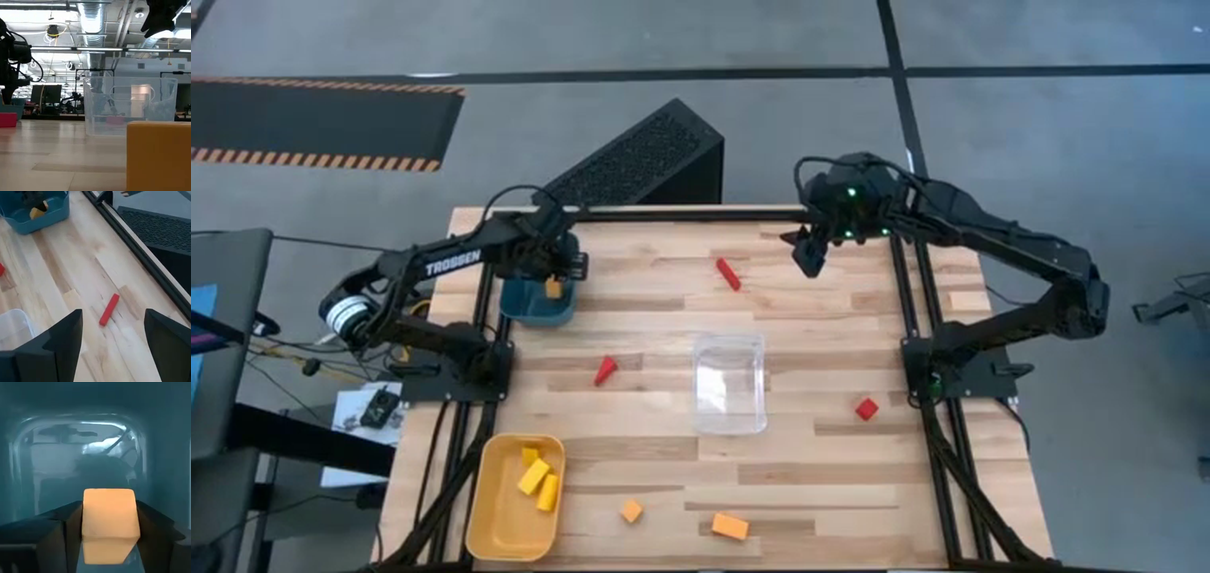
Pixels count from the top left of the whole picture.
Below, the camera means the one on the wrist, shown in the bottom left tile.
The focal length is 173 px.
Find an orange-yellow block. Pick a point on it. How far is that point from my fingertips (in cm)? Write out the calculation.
Where the fingertips would meet: pixel (106, 509), depth ≈ 11.0 cm
Orange-yellow block: pixel (108, 513), depth ≈ 8.7 cm
Ahead = object depth - fingertip depth = 8.7 - 11.0 = -2.3 cm
Right of the fingertips ≈ -0.1 cm
Down from the fingertips ≈ -0.2 cm
Distance = sqrt(ahead^2 + right^2 + down^2) = sqrt((-2.3)^2 + (-0.1)^2 + (-0.2)^2) = 2.3 cm
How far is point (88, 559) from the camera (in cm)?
10.1
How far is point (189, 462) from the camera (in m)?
0.10
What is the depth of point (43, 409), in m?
0.14
